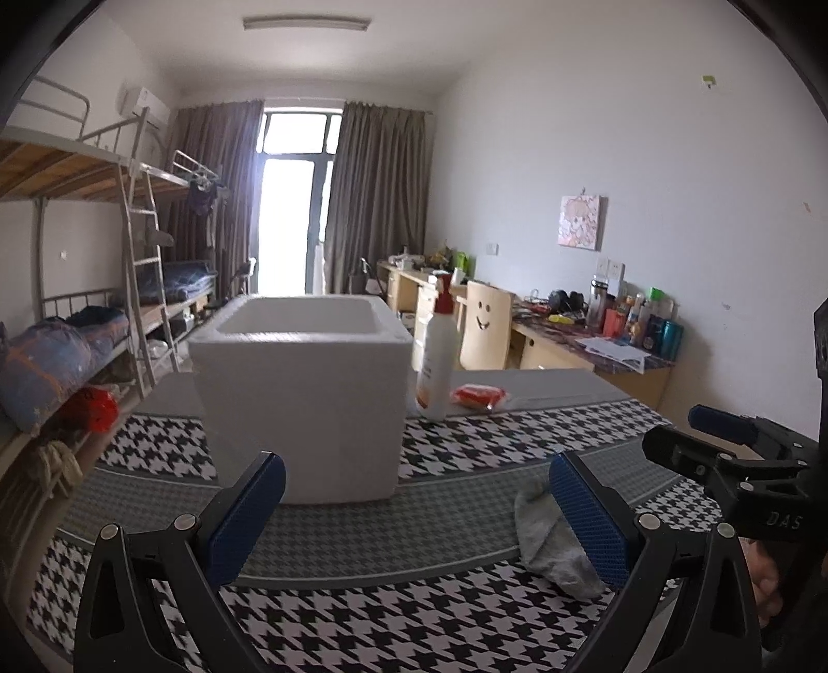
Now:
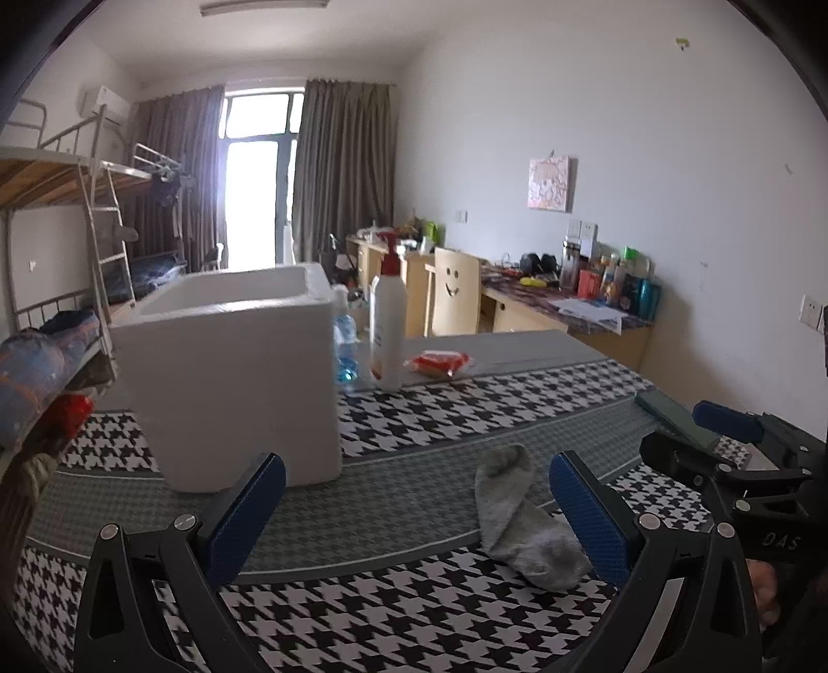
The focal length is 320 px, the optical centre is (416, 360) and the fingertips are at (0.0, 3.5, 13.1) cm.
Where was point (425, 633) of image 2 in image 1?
[472, 633]
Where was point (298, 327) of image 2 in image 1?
[380, 362]
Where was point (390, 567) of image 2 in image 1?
[441, 576]
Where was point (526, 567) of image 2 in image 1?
[560, 577]
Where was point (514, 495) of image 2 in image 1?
[548, 517]
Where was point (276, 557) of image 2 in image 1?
[335, 566]
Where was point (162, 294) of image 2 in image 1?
[232, 314]
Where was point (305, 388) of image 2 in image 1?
[378, 416]
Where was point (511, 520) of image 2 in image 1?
[546, 539]
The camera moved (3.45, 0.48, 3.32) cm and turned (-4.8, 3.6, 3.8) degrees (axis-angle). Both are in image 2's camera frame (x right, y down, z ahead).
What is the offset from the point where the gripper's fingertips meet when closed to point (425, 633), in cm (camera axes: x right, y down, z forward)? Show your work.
In image 1: (472, 633)
Lens distortion: too large to triangulate
Estimated depth ~ 14.2 cm
Right of the camera ~ 0.6 cm
Down from the camera ~ 16.7 cm
Offset = (right, down, depth) - fingertips = (0.6, 16.7, 14.2) - (0.0, 3.5, 13.1) = (0.6, 13.2, 1.1) cm
Between the fingers? no
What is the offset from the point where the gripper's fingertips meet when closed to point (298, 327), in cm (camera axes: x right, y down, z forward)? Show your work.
In image 1: (380, 362)
Lens distortion: too large to triangulate
Estimated depth ~ 19.1 cm
Right of the camera ~ -7.4 cm
Down from the camera ~ -2.1 cm
Offset = (right, down, depth) - fingertips = (-7.4, -2.1, 19.1) - (0.0, 3.5, 13.1) = (-7.4, -5.6, 6.0) cm
Between the fingers? no
